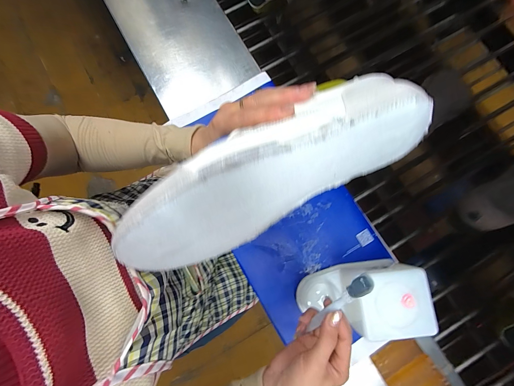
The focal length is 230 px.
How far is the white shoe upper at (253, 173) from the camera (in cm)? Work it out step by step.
Edge pixels: (115, 255), (421, 88)
Actual size across the line of sight ≈ 30.8 cm
Size in pixels = √((421 − 115)² + (255 − 88)²) = 349 px
Depth = focal length × actual size / size in pixels = 230 × 30.8 / 349 = 20.3 cm
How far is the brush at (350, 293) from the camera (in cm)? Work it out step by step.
Edge pixels: (306, 328), (373, 282)
Actual size across the line of sight ≈ 9.5 cm
Size in pixels = √((373 − 306)² + (328 − 282)²) = 81 px
Depth = focal length × actual size / size in pixels = 230 × 9.5 / 81 = 27.0 cm
